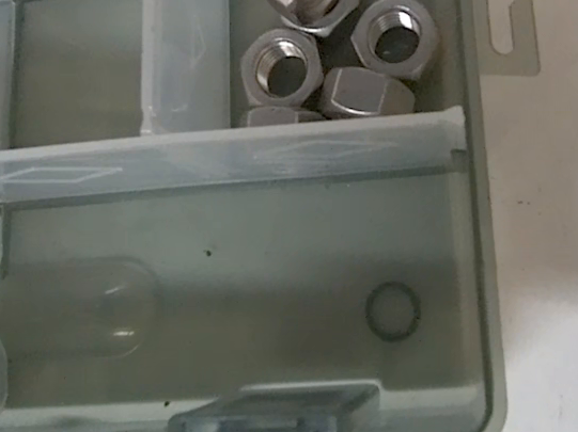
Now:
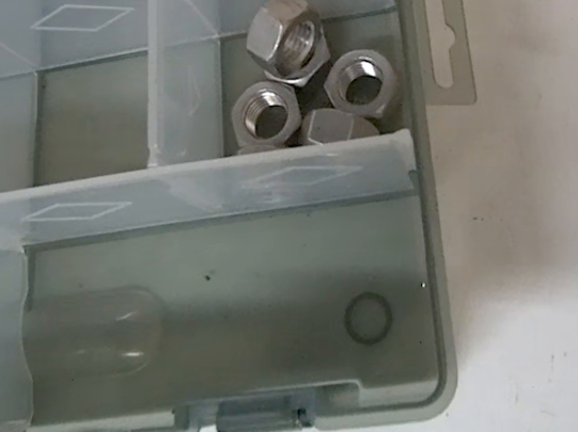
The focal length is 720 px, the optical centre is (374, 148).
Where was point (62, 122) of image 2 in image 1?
[44, 60]
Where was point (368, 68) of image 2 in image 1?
[403, 19]
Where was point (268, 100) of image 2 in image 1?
[285, 51]
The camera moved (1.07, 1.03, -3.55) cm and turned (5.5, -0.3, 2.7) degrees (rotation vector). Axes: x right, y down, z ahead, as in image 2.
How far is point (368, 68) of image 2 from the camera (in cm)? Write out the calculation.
In image 1: (403, 19)
Lens distortion: small, but non-square pixels can throw off triangulation
Estimated depth ≈ 24.8 cm
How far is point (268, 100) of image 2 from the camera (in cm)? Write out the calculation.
In image 1: (285, 51)
Lens distortion: small, but non-square pixels can throw off triangulation
Estimated depth ≈ 25.0 cm
